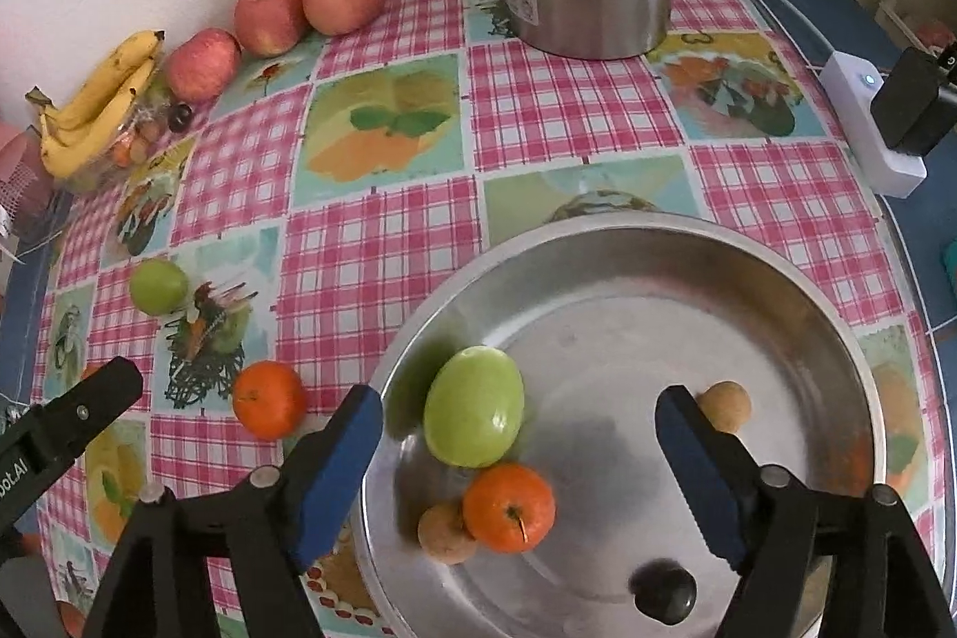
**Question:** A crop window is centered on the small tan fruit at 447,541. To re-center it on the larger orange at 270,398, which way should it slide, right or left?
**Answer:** left

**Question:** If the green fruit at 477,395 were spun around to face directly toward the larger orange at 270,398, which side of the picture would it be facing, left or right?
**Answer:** left

